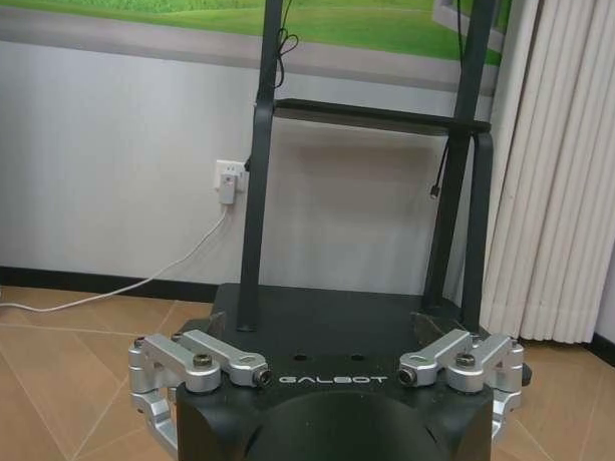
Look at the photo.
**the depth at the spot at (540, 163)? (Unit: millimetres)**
approximately 1034 millimetres

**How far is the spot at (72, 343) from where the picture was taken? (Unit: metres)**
approximately 0.897 metres

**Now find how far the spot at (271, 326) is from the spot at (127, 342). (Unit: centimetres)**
approximately 33.9 centimetres

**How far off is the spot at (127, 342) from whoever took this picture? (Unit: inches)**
approximately 35.7 inches

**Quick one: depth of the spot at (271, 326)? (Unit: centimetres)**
approximately 90.6 centimetres

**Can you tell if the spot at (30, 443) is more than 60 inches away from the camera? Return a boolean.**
false

